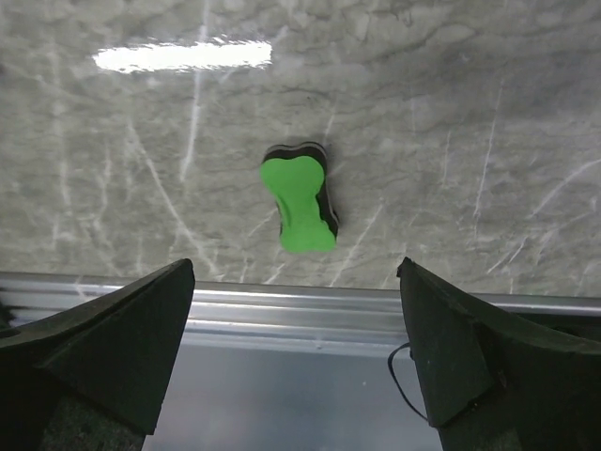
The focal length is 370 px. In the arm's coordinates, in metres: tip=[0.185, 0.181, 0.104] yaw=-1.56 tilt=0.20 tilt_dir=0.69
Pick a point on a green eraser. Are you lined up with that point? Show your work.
Green eraser: pixel (293, 171)
Spot straight below the gripper: (316, 168)
Error right in the image ≈ -0.013 m
Error up in the image ≈ -0.003 m
Image right, in the arm's axes = (cos(yaw), sin(yaw)) = (cos(-1.56), sin(-1.56)) = (0.011, -1.000)
Image up, in the arm's axes = (-sin(yaw), cos(yaw)) = (1.000, 0.011)
Move = error right × image right + error up × image up = -0.013 × (0.011, -1.000) + (-0.003) × (1.000, 0.011) = (-0.003, 0.013) m
Goal = tip + move = (0.185, 0.181) + (-0.003, 0.013) = (0.182, 0.194) m
Length of the move = √((-0.003)² + 0.013²) = 0.013 m
Lined up (within 0.02 m)? 0.013 < 0.02, so yes
